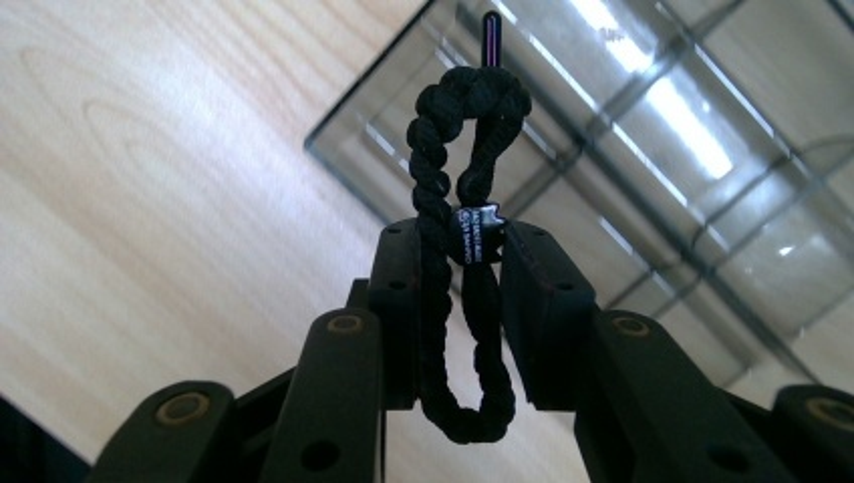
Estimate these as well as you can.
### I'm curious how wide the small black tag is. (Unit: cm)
About 1.2 cm

